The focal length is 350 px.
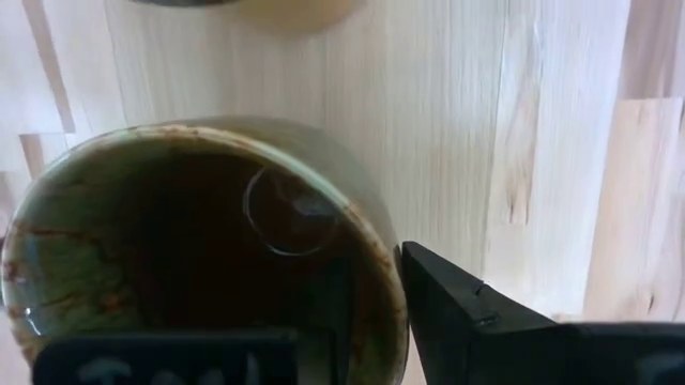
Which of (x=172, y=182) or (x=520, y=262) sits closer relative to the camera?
(x=172, y=182)

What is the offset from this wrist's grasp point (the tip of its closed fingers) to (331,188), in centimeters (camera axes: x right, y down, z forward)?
(-1.3, -2.0, -3.0)

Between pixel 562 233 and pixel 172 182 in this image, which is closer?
pixel 172 182

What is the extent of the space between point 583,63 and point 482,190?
0.097m

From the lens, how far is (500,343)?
0.175 feet

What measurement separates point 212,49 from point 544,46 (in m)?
0.206

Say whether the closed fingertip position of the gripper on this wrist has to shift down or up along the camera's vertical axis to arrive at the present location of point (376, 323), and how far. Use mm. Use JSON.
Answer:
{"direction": "down", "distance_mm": 18}

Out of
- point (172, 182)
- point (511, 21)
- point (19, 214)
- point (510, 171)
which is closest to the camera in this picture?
point (19, 214)

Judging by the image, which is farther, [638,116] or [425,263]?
[638,116]

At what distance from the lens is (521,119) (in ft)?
0.722

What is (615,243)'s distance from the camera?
9.29 inches

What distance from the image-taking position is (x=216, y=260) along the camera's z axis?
0.612 feet

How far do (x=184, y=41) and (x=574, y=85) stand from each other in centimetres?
24.7

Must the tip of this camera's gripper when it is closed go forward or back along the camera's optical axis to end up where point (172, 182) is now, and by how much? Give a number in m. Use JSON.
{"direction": "forward", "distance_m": 0.035}

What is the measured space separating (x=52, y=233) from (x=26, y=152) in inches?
8.73

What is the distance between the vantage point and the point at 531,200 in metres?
0.233

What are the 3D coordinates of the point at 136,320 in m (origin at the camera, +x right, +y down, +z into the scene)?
(-0.073, 0.044, 0.122)

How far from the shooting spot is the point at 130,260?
12.6cm

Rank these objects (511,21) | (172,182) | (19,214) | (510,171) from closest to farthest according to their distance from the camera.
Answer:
(19,214), (172,182), (511,21), (510,171)

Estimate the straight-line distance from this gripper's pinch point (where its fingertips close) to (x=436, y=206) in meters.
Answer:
0.140

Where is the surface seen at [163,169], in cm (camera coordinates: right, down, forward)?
(-6.6, -0.9, 12.6)

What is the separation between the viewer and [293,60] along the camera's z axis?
220 mm

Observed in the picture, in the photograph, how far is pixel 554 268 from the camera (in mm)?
244

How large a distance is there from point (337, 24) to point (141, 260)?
0.170 m

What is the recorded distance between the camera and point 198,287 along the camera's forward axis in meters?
0.164

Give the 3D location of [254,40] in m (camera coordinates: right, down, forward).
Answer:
(-0.056, -0.098, 0.218)

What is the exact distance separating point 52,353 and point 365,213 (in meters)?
0.060
